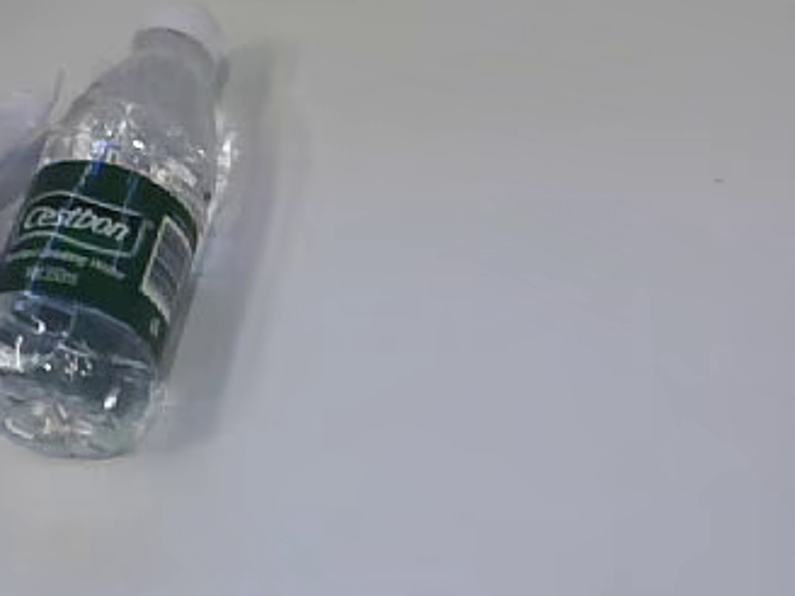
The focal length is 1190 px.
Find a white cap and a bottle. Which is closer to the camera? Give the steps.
White cap: at (190, 20), depth: about 44.2 cm
Bottle: at (93, 277), depth: about 36.9 cm
Comparison: 36.9 < 44.2
Answer: bottle
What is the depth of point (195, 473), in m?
0.392
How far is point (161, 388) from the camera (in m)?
0.404
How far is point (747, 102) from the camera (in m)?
0.423
